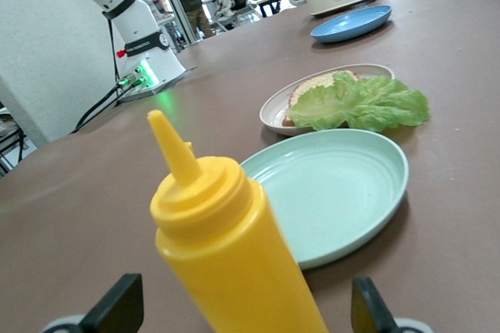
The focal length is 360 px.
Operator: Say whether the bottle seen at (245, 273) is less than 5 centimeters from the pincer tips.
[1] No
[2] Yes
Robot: [2] Yes
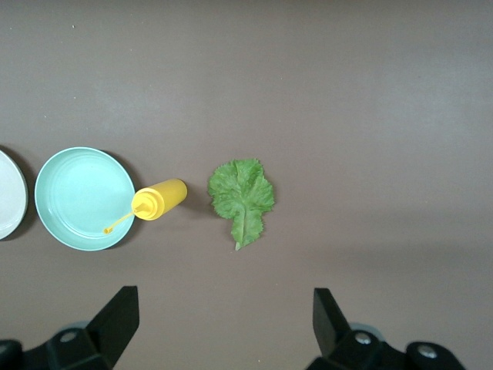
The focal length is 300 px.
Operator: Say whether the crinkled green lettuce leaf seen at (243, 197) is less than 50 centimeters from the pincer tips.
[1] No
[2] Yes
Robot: [2] Yes
